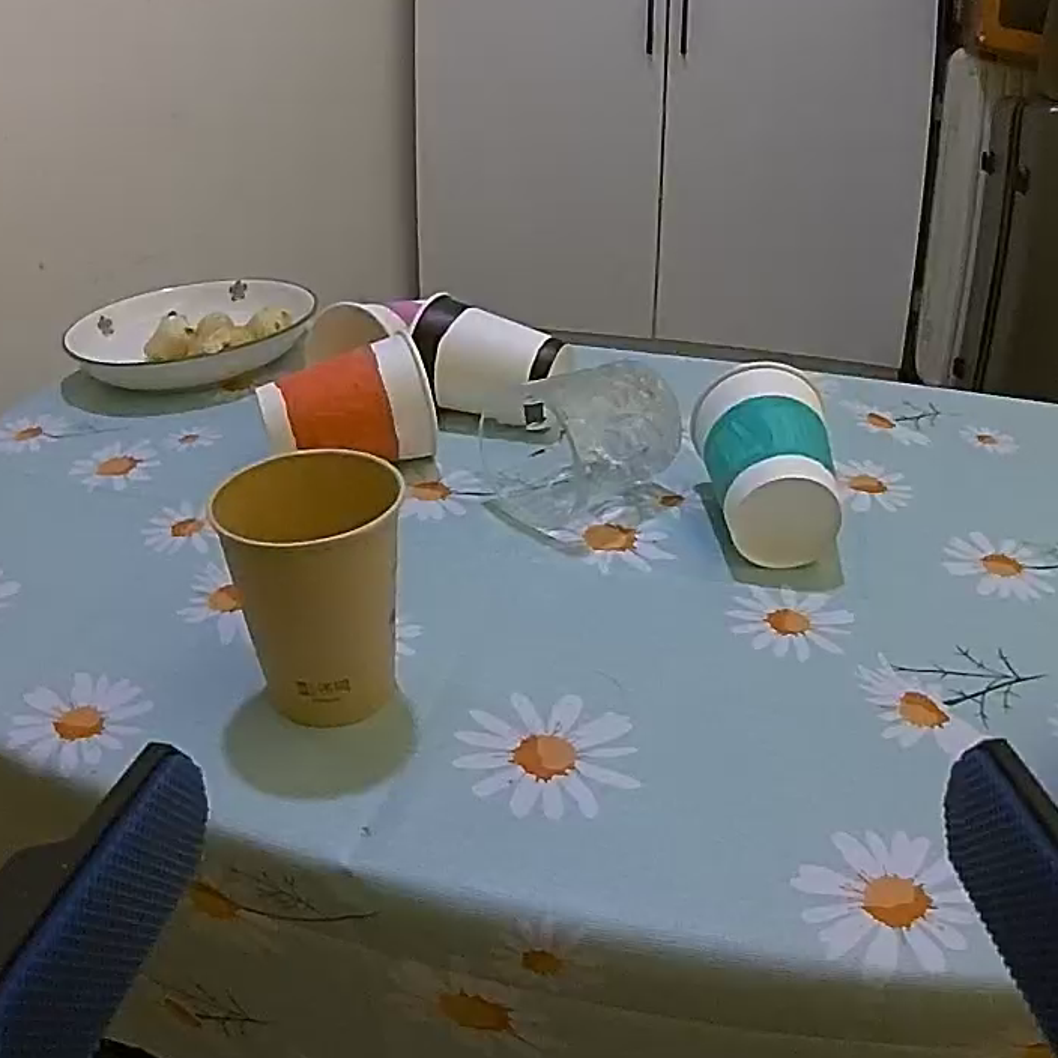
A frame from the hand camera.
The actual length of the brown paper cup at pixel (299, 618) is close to 4.1 in.
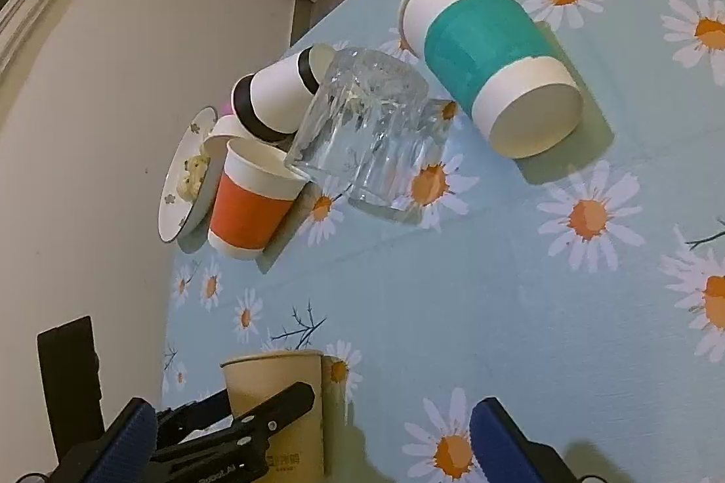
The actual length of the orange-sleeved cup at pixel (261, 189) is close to 4.1 in.
